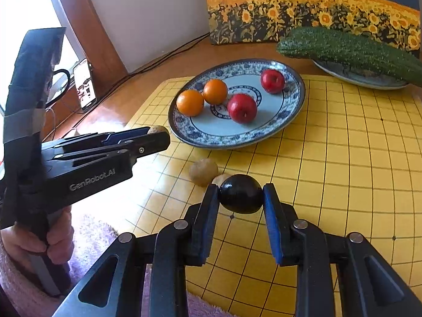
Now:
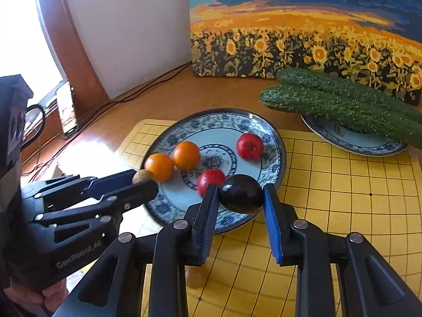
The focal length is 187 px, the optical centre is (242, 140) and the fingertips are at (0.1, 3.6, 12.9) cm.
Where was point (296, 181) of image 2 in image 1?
[315, 108]
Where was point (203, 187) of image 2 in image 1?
[234, 112]
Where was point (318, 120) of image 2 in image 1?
[328, 65]
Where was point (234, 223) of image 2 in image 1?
[265, 135]
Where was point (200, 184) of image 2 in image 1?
[230, 109]
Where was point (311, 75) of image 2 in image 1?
[319, 30]
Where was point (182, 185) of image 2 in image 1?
[211, 117]
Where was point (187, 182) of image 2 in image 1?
[217, 114]
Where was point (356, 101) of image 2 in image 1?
[358, 45]
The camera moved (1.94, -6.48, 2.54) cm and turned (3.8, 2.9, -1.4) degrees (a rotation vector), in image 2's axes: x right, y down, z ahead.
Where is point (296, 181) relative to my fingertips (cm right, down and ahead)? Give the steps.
Same point in image 1: (315, 108)
Lens distortion: too large to triangulate
Depth by eye ≈ 18.6 cm
Right of the camera ≈ 5.7 cm
Down from the camera ≈ 4.3 cm
Offset = (right, down, depth) − fingertips = (5.7, 4.3, 18.6) − (0.1, 3.6, 12.9) = (5.6, 0.7, 5.7) cm
Is that point where the fingertips would close? no
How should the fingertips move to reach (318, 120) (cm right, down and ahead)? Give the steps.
Same point in image 1: (328, 65)
Lens distortion: too large to triangulate
Depth by eye ≈ 22.5 cm
Right of the camera ≈ 9.8 cm
Down from the camera ≈ -2.5 cm
Offset = (right, down, depth) − fingertips = (9.8, -2.5, 22.5) − (0.1, 3.6, 12.9) = (9.7, -6.1, 9.6) cm
Is that point where the fingertips would close? no
